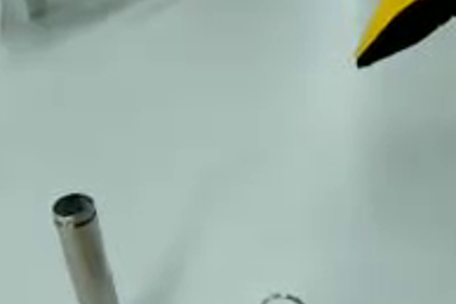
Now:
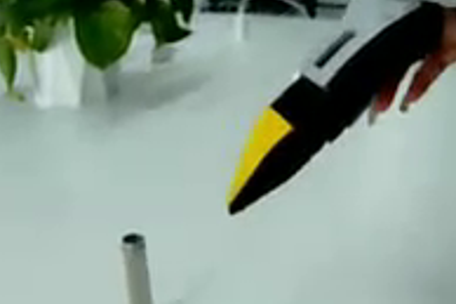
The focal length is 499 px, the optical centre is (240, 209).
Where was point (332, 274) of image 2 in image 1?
[375, 224]
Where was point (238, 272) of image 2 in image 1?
[240, 233]
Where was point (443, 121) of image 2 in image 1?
hidden
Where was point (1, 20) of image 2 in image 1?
out of view
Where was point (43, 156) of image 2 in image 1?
out of view
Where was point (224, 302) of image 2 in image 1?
[230, 287]
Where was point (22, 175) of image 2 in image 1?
out of view
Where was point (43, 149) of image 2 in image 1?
out of view
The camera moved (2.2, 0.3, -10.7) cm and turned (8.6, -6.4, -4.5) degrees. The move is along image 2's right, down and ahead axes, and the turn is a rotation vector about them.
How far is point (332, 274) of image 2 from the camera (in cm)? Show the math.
Match in image 1: (375, 224)
Lens distortion: small
Without the rotation = (375, 224) rotated by (-8.6, 6.4, 4.5) degrees = (435, 315)
Shift in x = 435 - 332 = 103 px
Pixels from centre = 435 - 240 = 195 px
Depth = (focal length * move right - pixels from centre * move ahead) / shift = (499 * 2.2 - 195 * (-10.7)) / 103 = (1097.8 - (-2086.5)) / 103 = 3184.3 / 103 = 30.9 cm
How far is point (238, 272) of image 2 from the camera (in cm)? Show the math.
Match in image 1: (240, 233)
Lens distortion: small
Without the rotation = (240, 233) rotated by (-8.6, 6.4, 4.5) degrees = (292, 312)
Shift in x = 292 - 238 = 54 px
Pixels from centre = 292 - 240 = 52 px
Depth = (focal length * move right - pixels from centre * move ahead) / shift = (499 * 2.2 - 52 * (-10.7)) / 54 = (1097.8 - (-556.4)) / 54 = 1654.2 / 54 = 30.6 cm
